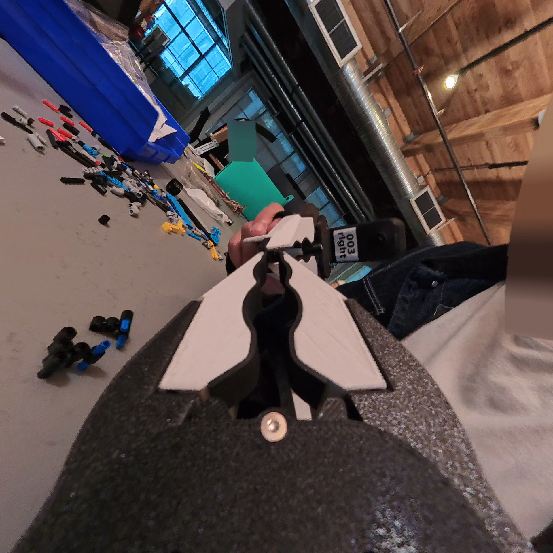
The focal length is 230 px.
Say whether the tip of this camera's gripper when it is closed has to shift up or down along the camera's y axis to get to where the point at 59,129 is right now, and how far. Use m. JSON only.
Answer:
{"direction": "up", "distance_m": 0.170}

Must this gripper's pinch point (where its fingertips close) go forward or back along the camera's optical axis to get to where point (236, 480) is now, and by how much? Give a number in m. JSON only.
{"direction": "back", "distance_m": 0.109}

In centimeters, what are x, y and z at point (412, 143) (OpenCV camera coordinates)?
(214.7, -210.2, 365.3)

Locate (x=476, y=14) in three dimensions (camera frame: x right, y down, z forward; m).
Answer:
(1.873, -2.451, 2.173)

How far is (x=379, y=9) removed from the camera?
2.896 m

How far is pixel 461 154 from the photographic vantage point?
3263mm

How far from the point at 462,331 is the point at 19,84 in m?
0.610

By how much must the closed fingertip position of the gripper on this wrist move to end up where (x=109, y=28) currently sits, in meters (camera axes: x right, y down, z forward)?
(-0.309, -0.443, 0.275)

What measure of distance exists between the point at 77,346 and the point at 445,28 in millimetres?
4003

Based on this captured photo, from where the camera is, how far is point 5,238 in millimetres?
151

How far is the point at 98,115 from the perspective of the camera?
0.376 metres

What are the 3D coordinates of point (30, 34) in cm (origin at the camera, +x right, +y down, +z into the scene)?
(-35.4, -34.8, 33.3)

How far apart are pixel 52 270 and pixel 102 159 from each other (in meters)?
0.261

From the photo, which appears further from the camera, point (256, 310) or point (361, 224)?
point (361, 224)

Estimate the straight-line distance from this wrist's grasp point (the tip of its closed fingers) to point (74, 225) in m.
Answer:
0.193

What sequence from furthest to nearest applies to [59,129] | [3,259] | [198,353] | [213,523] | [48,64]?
[48,64] → [59,129] → [3,259] → [198,353] → [213,523]

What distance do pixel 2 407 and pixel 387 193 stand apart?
5554mm

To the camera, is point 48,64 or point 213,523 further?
point 48,64

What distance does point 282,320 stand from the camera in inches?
15.82

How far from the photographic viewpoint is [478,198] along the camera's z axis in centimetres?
351.4

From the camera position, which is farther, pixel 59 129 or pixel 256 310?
pixel 59 129

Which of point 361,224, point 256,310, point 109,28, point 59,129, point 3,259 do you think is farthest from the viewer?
point 109,28

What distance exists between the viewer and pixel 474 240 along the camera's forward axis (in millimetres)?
3952

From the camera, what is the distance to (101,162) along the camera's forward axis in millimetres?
332

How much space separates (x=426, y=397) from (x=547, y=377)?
0.261 m

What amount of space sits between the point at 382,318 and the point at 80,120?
545mm

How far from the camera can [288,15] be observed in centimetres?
378.8
